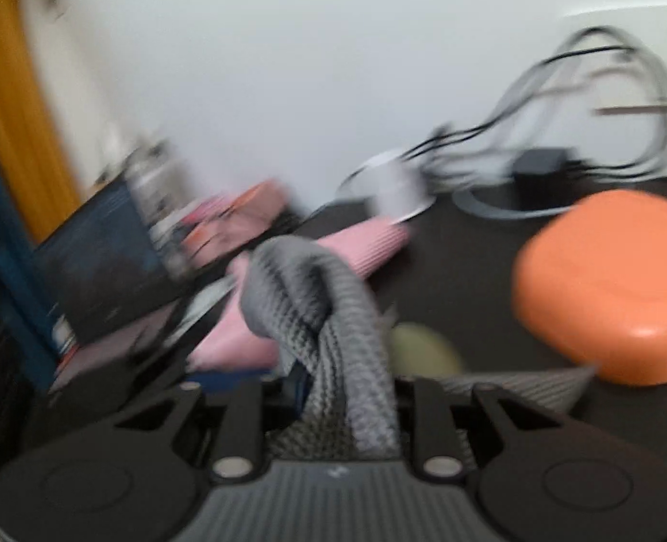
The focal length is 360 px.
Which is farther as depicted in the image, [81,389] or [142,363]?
[142,363]

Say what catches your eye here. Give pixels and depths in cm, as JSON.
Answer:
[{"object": "dark tabletop", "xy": [468, 258], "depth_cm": 27.7}]

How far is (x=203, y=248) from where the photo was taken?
61.4 centimetres

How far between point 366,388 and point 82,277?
0.732 metres

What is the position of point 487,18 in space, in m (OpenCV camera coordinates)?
(0.146, -0.244, 0.256)

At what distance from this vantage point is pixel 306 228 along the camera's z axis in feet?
1.699

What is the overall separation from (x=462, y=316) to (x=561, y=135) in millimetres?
224

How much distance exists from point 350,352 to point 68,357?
0.895 metres

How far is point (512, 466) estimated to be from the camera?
5.1cm

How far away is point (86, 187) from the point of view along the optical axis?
4.105 feet

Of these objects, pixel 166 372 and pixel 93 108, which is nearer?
pixel 166 372

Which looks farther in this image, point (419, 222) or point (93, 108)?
point (93, 108)

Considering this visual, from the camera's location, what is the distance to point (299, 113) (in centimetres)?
52.0

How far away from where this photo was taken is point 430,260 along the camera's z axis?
0.994ft

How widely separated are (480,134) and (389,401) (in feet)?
1.152

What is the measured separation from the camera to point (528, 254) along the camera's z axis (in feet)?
0.623

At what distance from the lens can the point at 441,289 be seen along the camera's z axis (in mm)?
263

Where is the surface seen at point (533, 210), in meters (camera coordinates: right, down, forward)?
(0.185, -0.058, 0.291)
